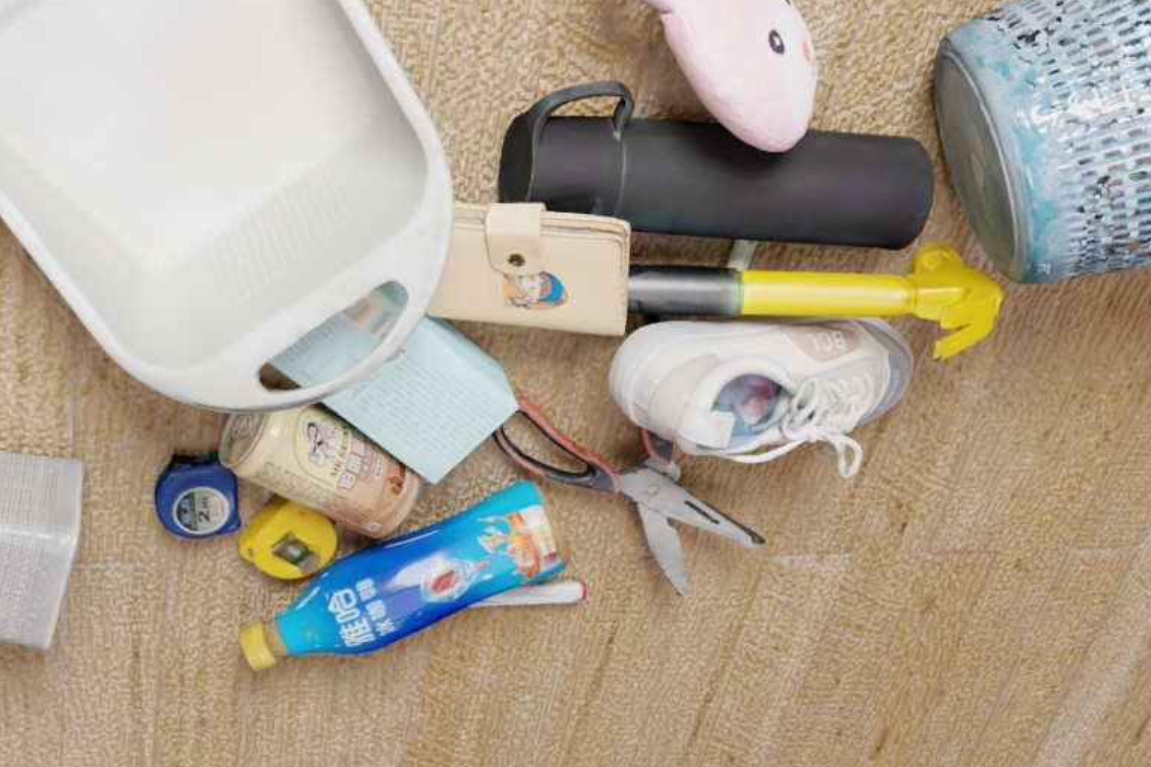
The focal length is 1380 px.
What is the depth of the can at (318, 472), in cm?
84.8
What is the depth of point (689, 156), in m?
0.75
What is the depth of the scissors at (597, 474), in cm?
90.2
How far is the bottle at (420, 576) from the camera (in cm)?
90.4
